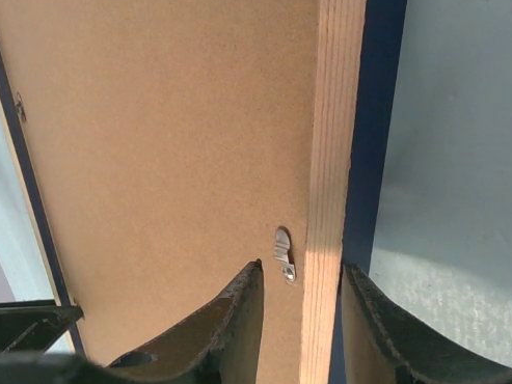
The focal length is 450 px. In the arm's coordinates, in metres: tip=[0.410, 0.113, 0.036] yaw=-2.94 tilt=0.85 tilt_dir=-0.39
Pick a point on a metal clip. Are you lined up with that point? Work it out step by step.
Metal clip: pixel (281, 235)
Going straight down, the gripper lands at: (317, 260)
Offset right in the image ≈ -0.030 m
Offset up in the image ≈ -0.005 m (measured in the arm's xy plane; from this camera angle, the point appears above the landing spot)
Image right, in the arm's axes = (cos(yaw), sin(yaw)) = (cos(-2.94), sin(-2.94)) = (-0.980, -0.200)
Image up, in the arm's axes = (-sin(yaw), cos(yaw)) = (0.200, -0.980)
Move = offset right × image right + offset up × image up = -0.030 × (-0.980, -0.200) + (-0.005) × (0.200, -0.980) = (0.028, 0.011) m
Target = tip + move = (0.410, 0.113) + (0.028, 0.011) = (0.438, 0.124) m
Distance to move = √(0.028² + 0.011²) = 0.030 m
Lined up (within 0.02 m)? 0.030 ≥ 0.02, so no
